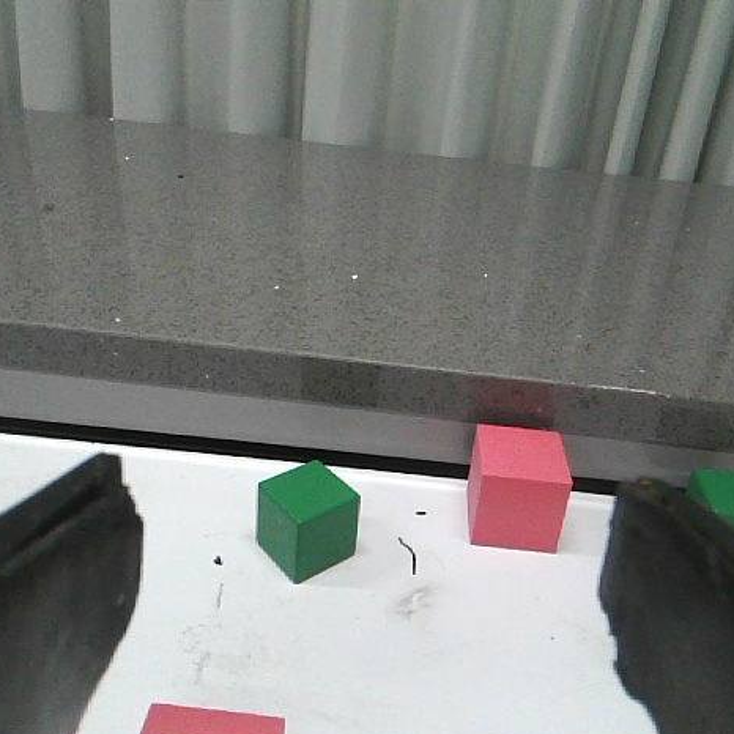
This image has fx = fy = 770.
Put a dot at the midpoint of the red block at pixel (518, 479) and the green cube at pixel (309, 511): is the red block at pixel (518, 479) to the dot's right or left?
Right.
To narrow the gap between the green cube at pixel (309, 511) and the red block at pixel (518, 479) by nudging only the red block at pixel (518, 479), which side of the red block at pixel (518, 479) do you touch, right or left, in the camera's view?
Right.
